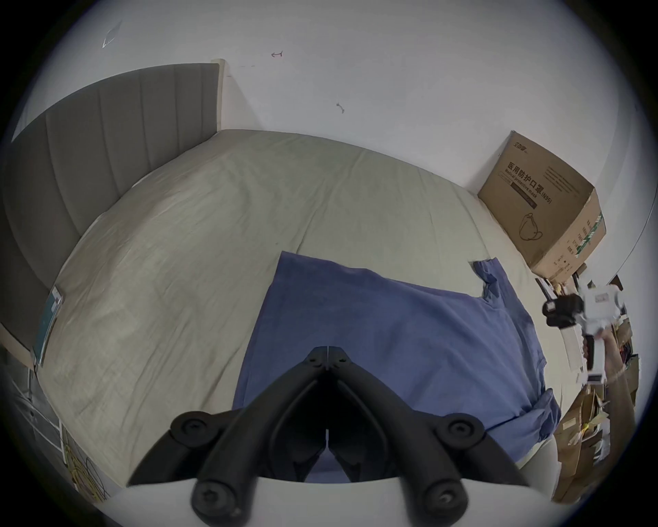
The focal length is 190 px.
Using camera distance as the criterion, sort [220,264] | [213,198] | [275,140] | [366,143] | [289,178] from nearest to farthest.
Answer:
1. [220,264]
2. [213,198]
3. [289,178]
4. [275,140]
5. [366,143]

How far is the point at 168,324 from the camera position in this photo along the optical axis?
179 millimetres

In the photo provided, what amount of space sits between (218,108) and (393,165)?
861 mm

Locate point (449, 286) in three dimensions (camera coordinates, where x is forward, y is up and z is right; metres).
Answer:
(0.330, -0.043, 0.233)

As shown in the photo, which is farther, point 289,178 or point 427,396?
point 289,178

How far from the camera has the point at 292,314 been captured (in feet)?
0.761

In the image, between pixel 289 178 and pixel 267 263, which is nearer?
pixel 267 263

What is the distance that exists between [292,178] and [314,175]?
2.75 inches

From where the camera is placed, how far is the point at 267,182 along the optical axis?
421mm

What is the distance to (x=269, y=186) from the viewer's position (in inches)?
16.13

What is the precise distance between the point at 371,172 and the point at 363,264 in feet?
1.399

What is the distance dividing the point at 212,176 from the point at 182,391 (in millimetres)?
463

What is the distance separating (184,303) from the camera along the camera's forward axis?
8.03 inches

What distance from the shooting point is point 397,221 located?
0.427 m

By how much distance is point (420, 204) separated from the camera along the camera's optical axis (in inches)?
20.75

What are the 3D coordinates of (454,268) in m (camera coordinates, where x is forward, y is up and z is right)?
(0.371, -0.009, 0.274)

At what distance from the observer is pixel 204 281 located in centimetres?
23.1

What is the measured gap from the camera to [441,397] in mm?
188

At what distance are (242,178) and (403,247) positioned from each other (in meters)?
0.399

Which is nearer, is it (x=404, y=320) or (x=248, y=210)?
(x=404, y=320)

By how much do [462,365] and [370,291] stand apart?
186 mm

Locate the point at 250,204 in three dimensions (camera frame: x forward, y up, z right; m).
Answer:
(0.354, 0.119, -0.157)

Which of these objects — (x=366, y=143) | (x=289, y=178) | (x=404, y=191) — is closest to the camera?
(x=289, y=178)
